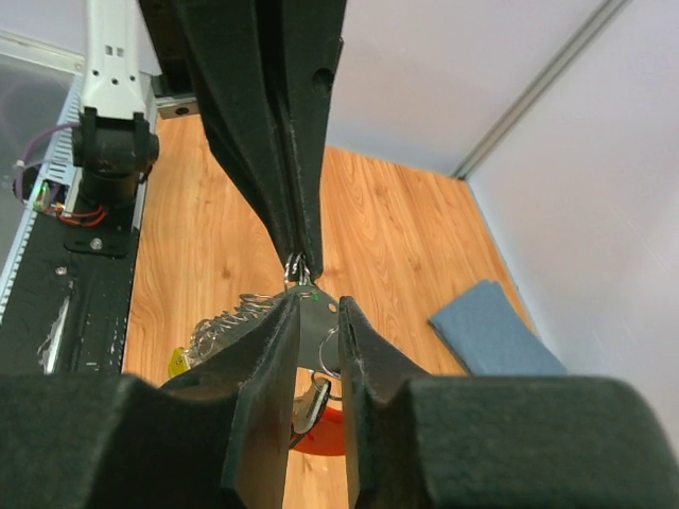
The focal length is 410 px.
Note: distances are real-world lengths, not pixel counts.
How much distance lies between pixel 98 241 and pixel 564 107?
0.868 meters

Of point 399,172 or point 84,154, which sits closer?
point 84,154

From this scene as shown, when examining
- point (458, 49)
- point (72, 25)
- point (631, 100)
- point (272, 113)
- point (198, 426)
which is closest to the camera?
point (198, 426)

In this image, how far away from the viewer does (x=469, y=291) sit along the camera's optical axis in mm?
753

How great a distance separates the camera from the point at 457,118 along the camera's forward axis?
3.054ft

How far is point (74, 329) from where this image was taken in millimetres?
447

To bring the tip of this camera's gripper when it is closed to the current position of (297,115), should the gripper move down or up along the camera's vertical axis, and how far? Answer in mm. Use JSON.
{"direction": "up", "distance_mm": 66}

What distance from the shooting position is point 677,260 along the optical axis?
2.040 ft

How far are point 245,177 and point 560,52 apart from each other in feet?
2.930

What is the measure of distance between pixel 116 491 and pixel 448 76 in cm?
92.6

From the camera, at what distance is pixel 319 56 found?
0.436 feet

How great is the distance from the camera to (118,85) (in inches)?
17.09

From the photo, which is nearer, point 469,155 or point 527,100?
point 527,100

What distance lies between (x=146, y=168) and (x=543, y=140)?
0.772 metres

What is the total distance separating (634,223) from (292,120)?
0.746 metres

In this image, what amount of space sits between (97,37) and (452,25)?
1.994 feet

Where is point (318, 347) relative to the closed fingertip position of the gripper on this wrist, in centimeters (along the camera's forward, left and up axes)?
(0.8, 0.0, -1.7)

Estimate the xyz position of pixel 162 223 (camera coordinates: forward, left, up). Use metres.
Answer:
(0.578, 0.244, 0.040)

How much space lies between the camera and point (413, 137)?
957 mm

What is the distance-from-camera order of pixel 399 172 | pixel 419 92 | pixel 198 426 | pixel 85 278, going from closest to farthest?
pixel 198 426, pixel 85 278, pixel 419 92, pixel 399 172

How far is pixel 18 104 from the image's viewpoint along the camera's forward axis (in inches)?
23.42

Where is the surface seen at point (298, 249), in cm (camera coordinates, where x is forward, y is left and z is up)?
(16.8, 1.5, 0.1)

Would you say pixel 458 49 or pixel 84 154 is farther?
pixel 458 49

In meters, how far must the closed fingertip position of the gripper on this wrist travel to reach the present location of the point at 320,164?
0.052

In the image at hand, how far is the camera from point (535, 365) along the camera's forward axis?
2.316 ft

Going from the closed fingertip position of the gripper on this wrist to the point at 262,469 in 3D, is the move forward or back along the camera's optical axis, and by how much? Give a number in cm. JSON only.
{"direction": "back", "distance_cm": 6.9}

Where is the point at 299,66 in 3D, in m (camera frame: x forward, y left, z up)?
(0.132, 0.012, 0.060)
